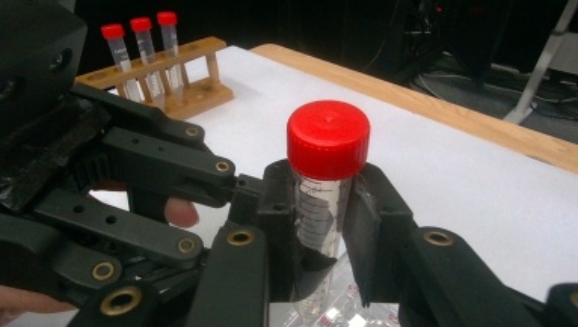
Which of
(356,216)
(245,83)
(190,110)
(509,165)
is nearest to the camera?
(356,216)

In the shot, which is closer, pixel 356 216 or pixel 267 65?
pixel 356 216

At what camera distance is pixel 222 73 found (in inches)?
22.38

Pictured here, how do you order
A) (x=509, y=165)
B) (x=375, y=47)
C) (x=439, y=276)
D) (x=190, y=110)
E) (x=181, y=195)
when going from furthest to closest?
(x=375, y=47), (x=190, y=110), (x=509, y=165), (x=181, y=195), (x=439, y=276)

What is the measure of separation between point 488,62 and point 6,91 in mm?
1741

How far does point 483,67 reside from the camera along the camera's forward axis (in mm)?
1501

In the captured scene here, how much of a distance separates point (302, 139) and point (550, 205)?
0.349 meters

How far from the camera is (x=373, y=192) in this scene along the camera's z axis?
77 millimetres

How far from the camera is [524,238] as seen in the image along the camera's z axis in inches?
11.06

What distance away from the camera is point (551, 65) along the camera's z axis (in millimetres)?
1411

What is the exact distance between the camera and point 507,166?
0.355 m

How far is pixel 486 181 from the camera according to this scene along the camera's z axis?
338mm

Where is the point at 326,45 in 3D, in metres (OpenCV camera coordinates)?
(0.195, -0.605, 1.695)

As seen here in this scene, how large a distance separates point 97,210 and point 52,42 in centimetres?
5.0

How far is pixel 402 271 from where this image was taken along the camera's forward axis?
0.238ft

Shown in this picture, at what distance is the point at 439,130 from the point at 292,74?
0.835 ft

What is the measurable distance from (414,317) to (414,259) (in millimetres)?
14

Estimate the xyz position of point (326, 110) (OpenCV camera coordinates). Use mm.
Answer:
(8, -11, 71)

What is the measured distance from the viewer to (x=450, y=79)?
1.878 meters

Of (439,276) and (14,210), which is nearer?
(439,276)

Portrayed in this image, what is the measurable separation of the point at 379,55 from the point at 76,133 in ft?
5.374

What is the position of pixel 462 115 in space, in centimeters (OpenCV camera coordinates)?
(25.1, -7.0, 47.3)

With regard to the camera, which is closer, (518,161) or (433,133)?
(518,161)
